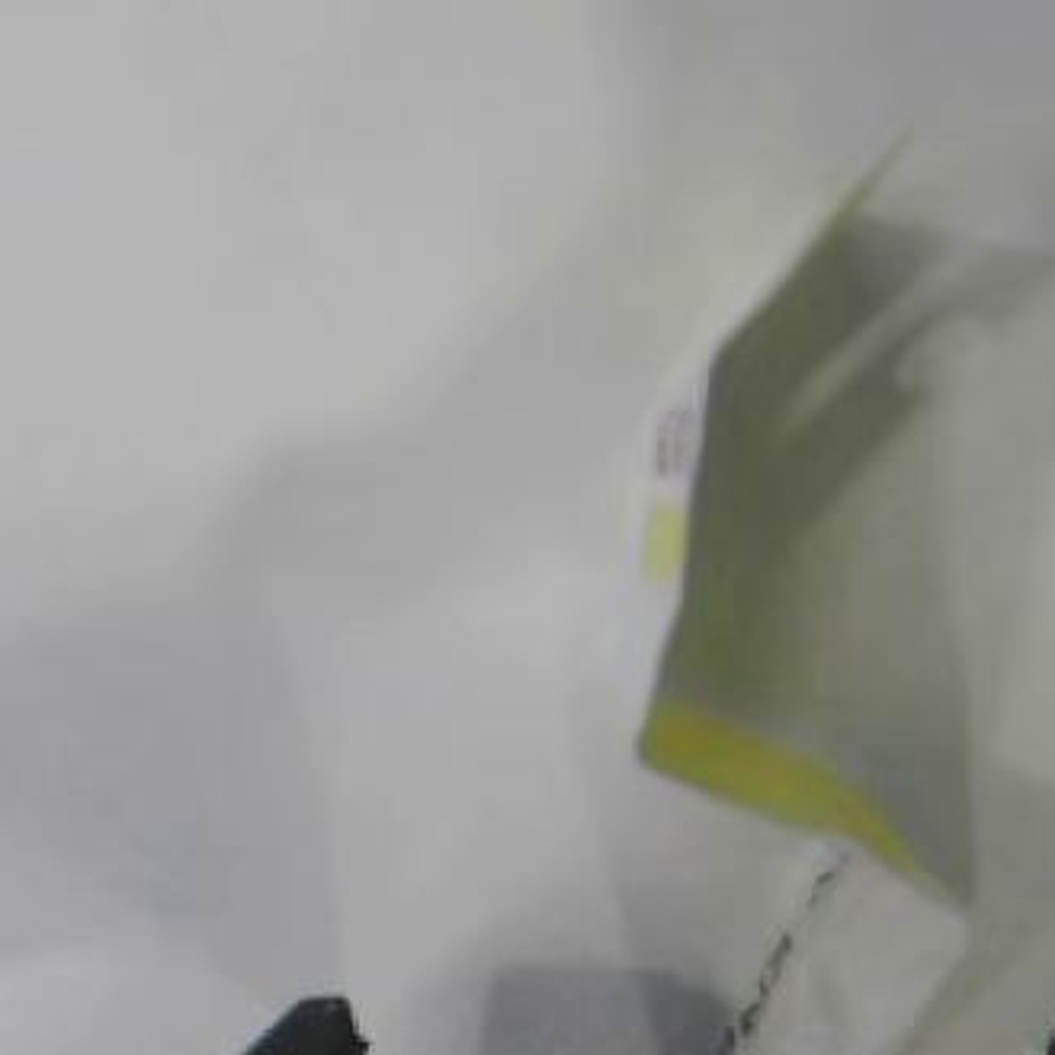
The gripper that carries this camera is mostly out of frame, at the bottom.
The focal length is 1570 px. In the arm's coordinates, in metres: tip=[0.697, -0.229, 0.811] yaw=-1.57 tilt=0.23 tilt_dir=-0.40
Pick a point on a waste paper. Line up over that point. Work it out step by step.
Waste paper: at (809, 966)
Where the gripper would land: (680, 965)
Offset right in the picture: about 0.011 m
Offset up in the picture: about 0.000 m
Picture right, in the arm's axes = (cos(yaw), sin(yaw)) = (cos(-1.57), sin(-1.57)) = (0.001, -1.000)
Picture up, in the arm's axes = (-sin(yaw), cos(yaw)) = (1.000, 0.001)
Move = offset right * picture right + offset up * picture up = 0.011 * (0.001, -1.000) + 0.000 * (1.000, 0.001) = (0.000, -0.011) m
New position = tip + move = (0.697, -0.229) + (0.000, -0.011) = (0.697, -0.240) m
Length of the move = sqrt(0.000^2 + (-0.011)^2) = 0.011 m
Already lined up (within 0.02 m)? 0.011 < 0.02, so yes
